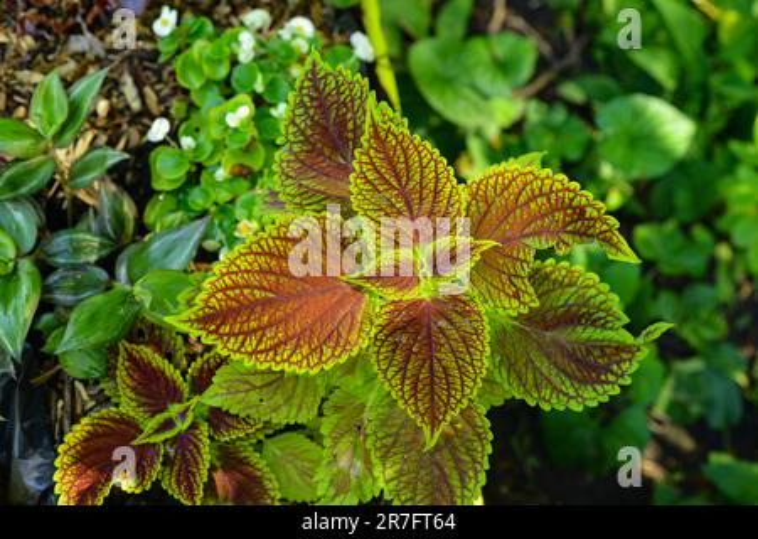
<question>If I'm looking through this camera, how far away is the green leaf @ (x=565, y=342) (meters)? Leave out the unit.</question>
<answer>0.839</answer>
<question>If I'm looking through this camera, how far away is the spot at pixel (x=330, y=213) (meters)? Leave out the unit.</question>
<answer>0.845</answer>
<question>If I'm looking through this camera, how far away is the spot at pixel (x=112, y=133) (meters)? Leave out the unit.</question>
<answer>1.009</answer>
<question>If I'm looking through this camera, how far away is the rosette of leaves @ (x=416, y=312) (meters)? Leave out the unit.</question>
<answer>0.807</answer>
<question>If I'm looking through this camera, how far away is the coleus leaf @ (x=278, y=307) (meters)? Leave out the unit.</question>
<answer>0.805</answer>
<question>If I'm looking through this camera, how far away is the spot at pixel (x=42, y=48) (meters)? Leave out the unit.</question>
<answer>1.000</answer>
